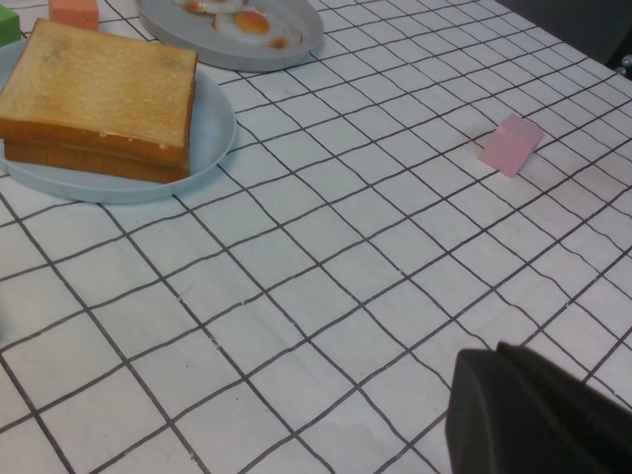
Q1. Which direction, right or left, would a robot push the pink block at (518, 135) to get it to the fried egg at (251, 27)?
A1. Left.

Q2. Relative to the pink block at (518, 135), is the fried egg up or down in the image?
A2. Up.

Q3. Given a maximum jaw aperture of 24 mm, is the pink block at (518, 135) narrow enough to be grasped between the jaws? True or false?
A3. False.

